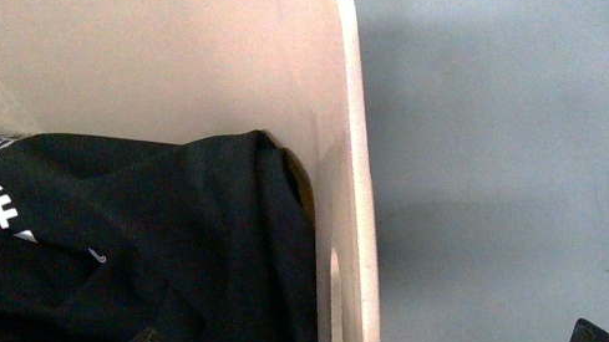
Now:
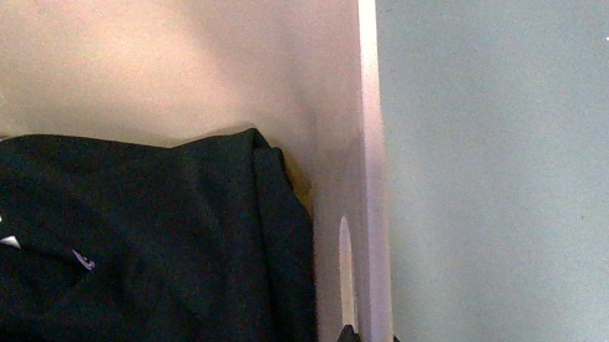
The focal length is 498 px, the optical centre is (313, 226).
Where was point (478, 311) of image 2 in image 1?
[481, 251]
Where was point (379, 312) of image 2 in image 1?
moved
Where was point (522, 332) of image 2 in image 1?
[528, 275]
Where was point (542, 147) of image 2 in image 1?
[562, 72]
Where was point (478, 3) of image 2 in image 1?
out of view
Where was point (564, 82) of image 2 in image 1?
out of view
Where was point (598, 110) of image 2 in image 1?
out of view
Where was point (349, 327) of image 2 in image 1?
on the gripper
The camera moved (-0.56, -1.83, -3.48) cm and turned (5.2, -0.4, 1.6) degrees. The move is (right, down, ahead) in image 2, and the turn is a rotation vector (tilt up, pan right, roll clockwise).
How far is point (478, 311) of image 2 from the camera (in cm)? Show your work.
In image 1: (481, 251)
Lens distortion: small
With the camera's turn undone = (481, 251) rotated by (-5.2, 0.4, -1.6) degrees = (488, 292)
Disparity in y = 292 - 311 = -19 px
Pixels from centre = 292 - 226 = 66 px
Depth = (focal length · move down - pixels from centre · move ahead) / disparity = (498 · (-1.83) - 66 · (-3.48)) / (-19) = (-911.34 - (-229.68)) / (-19) = -681.66 / (-19) = 35.9 cm
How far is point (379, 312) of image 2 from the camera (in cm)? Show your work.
In image 1: it moved, so can't triangulate
Estimated depth ≈ 7.8 cm
